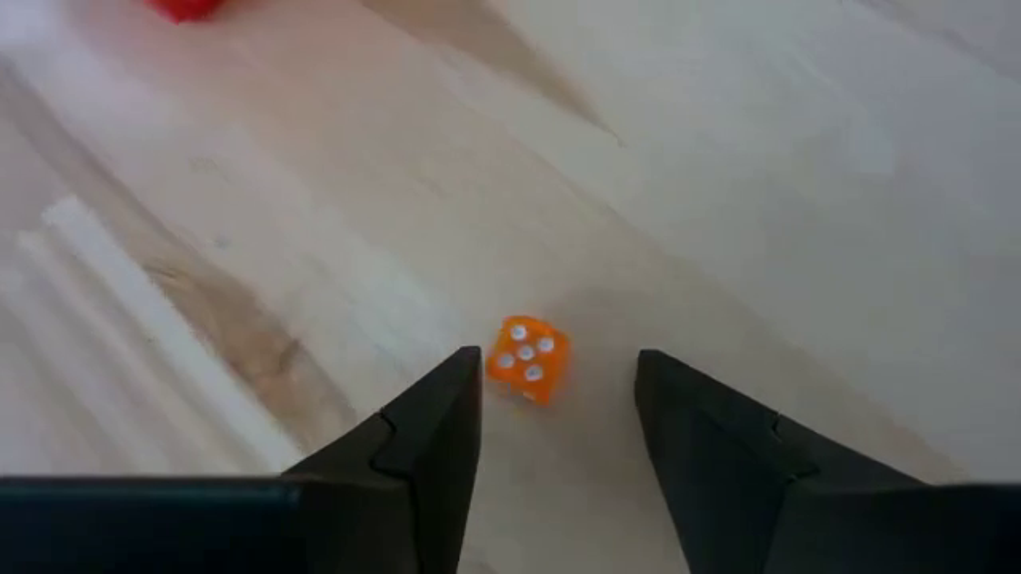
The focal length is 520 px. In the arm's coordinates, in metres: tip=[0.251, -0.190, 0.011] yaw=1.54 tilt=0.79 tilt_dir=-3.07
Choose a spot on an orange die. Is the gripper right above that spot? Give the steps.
Orange die: pixel (527, 359)
Where the gripper would land: (561, 383)
Offset right in the image ≈ -0.007 m
Offset up in the image ≈ 0.005 m
Image right, in the arm's axes = (cos(yaw), sin(yaw)) = (cos(1.54), sin(1.54)) = (0.031, 1.000)
Image up, in the arm's axes = (-sin(yaw), cos(yaw)) = (-1.000, 0.031)
Move = offset right × image right + offset up × image up = -0.007 × (0.031, 1.000) + 0.005 × (-1.000, 0.031) = (-0.005, -0.007) m
Goal = tip + move = (0.251, -0.190) + (-0.005, -0.007) = (0.246, -0.197) m
Distance to move = √((-0.005)² + (-0.007)²) = 0.009 m
Lined up (within 0.02 m)? 0.009 < 0.02, so yes
